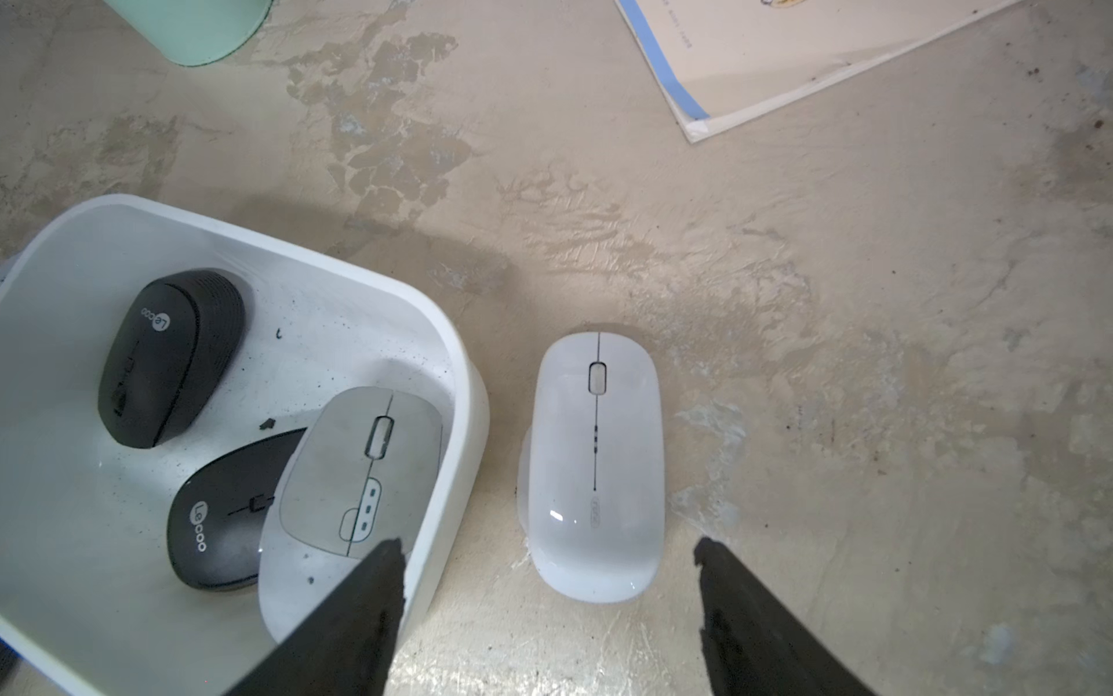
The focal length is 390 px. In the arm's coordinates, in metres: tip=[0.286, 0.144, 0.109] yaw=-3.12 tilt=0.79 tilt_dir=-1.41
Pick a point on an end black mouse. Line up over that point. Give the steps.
End black mouse: at (179, 334)
Spot straight below the gripper: (575, 535)
Gap right in the image ≈ -0.209 m
Gap up in the image ≈ 0.088 m
Image right, in the arm's axes = (cos(yaw), sin(yaw)) = (cos(-3.12), sin(-3.12)) = (-1.000, -0.022)
Image up, in the arm's axes = (-sin(yaw), cos(yaw)) = (0.022, -1.000)
Move = gap right · image right + gap up · image up = -0.209 · (-1.000, -0.022) + 0.088 · (0.022, -1.000) = (0.211, -0.083) m
Goal = tip + move = (0.286, 0.144) + (0.211, -0.083) = (0.497, 0.061) m
Length of the move = √(0.211² + (-0.083)²) = 0.227 m
Lined up before moving (within 0.02 m)? 0.227 ≥ 0.02, so no
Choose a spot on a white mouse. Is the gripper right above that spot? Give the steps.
White mouse: at (593, 448)
Spot straight below the gripper: (575, 535)
Gap right in the image ≈ 0.008 m
Gap up in the image ≈ 0.032 m
Image right, in the arm's axes = (cos(yaw), sin(yaw)) = (cos(-3.12), sin(-3.12)) = (-1.000, -0.022)
Image up, in the arm's axes = (-sin(yaw), cos(yaw)) = (0.022, -1.000)
Move = gap right · image right + gap up · image up = 0.008 · (-1.000, -0.022) + 0.032 · (0.022, -1.000) = (-0.007, -0.032) m
Goal = tip + move = (0.286, 0.144) + (-0.007, -0.032) = (0.279, 0.112) m
Length of the move = √((-0.007)² + (-0.032)²) = 0.033 m
Lined up (within 0.02 m)? 0.033 ≥ 0.02, so no
